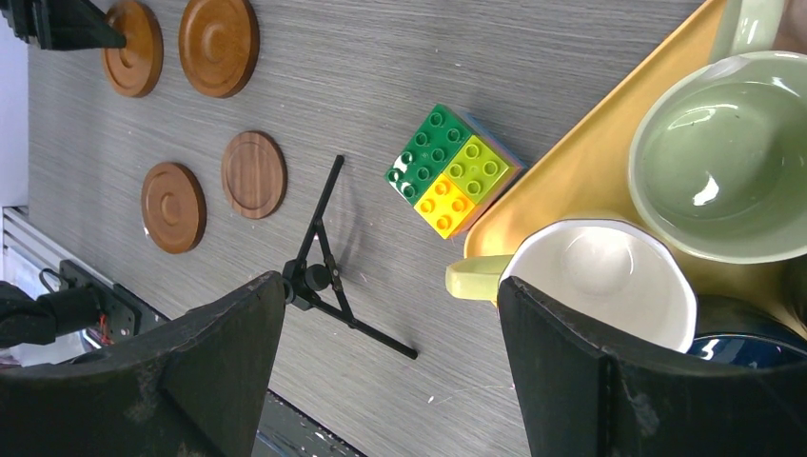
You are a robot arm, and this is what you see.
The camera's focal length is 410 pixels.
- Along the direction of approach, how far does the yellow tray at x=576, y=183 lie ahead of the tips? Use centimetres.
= 12.7
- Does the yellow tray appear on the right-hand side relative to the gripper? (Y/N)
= Y
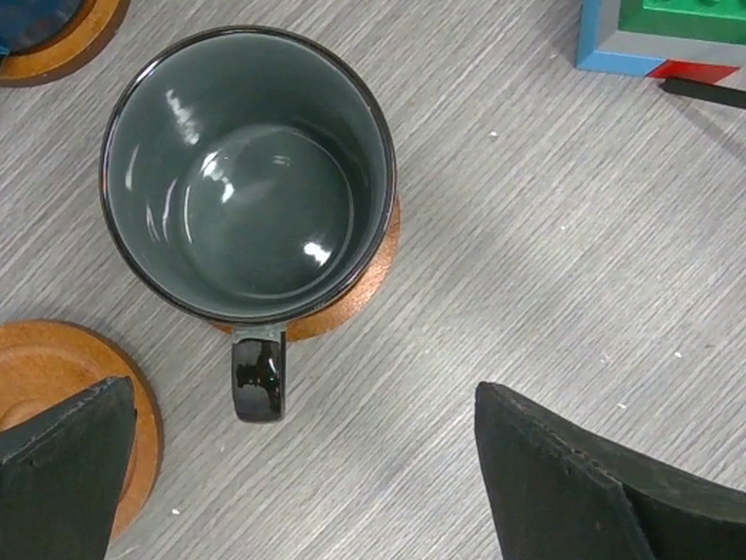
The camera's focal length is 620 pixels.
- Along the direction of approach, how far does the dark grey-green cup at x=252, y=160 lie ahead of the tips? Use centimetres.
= 14.2
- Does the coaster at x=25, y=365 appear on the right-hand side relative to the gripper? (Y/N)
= N
